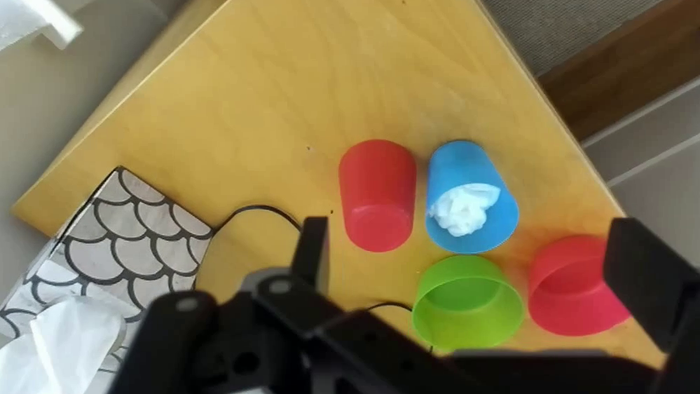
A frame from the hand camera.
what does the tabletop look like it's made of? light wood
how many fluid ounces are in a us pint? there are 16 us fluid ounces in a us pint.
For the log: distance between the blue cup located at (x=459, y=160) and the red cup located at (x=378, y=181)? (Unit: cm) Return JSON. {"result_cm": 7.0}
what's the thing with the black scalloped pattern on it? it looks like a tissue box.
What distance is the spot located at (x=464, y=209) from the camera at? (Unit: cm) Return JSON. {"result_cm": 44.4}
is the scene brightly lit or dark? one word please bright
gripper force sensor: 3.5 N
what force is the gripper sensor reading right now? the gripper force sensor reads 3.5 N.
